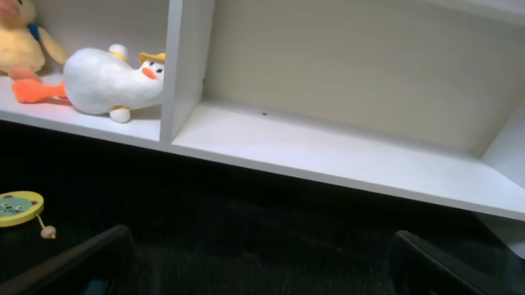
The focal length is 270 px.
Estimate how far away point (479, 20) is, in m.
0.427
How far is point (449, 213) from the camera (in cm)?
48.9
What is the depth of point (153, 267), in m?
0.271
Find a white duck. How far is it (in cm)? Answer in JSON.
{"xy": [104, 87], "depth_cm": 28.6}
